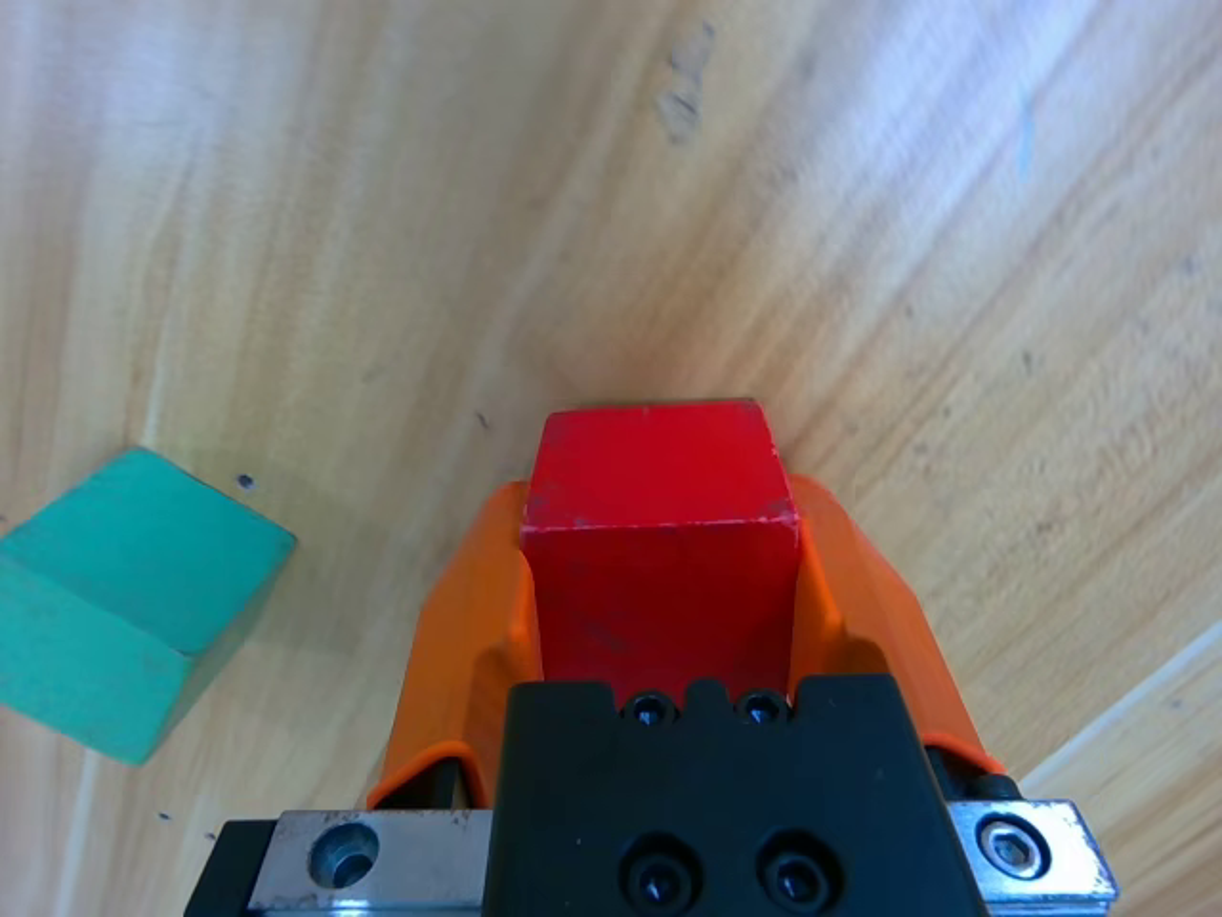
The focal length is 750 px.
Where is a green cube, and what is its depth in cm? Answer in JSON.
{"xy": [138, 581], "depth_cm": 14.2}
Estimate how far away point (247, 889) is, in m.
0.07
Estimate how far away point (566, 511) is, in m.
0.12
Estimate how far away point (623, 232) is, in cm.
13.0
